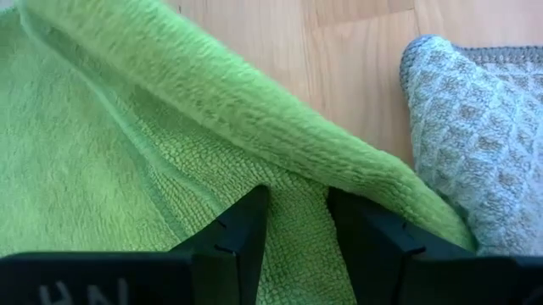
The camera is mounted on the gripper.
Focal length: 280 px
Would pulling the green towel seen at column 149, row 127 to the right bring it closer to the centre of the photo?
yes
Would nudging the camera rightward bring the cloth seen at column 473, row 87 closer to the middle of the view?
yes
